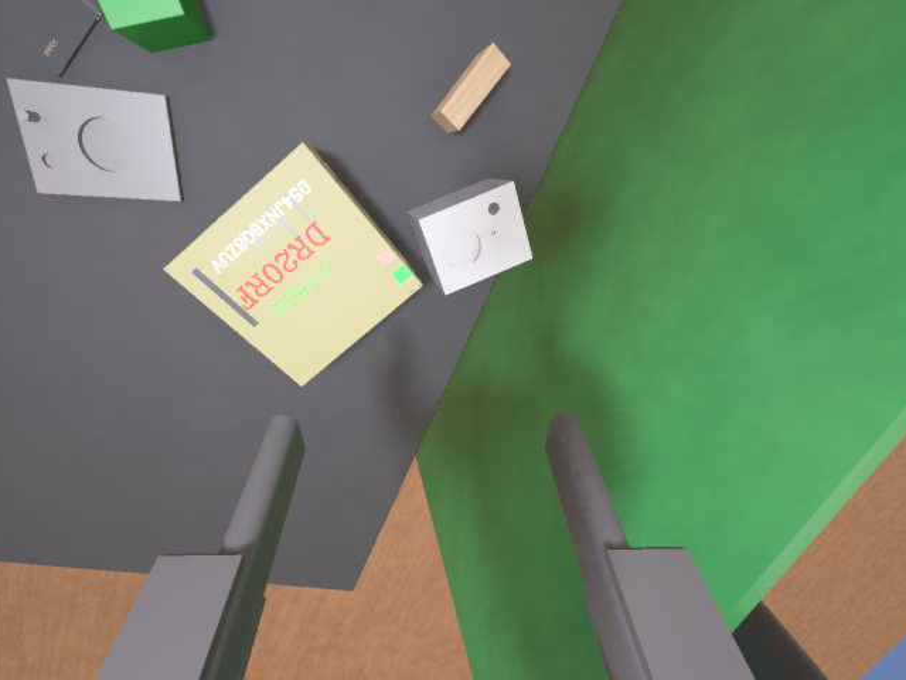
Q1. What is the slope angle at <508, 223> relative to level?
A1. About 0 degrees

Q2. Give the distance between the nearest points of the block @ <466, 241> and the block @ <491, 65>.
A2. About 5 cm

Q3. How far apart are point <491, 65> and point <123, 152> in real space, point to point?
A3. About 29 cm

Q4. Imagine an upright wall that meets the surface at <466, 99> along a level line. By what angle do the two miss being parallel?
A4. About 90 degrees

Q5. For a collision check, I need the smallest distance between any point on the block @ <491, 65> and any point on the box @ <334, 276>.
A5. About 10 cm

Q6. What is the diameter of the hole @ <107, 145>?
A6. About 4 cm

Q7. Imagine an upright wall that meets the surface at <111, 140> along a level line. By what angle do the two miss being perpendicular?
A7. About 0 degrees

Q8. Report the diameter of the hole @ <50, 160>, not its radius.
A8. About 1 cm

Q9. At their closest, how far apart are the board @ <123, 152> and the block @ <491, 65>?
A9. About 20 cm

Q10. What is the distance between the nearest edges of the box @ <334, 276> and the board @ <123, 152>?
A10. About 3 cm

